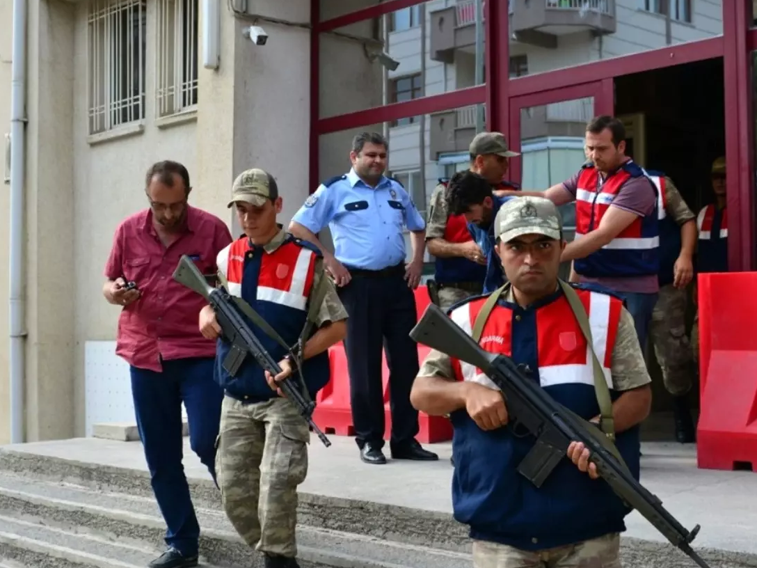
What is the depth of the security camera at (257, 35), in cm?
905.5
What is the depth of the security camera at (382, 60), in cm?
946.1
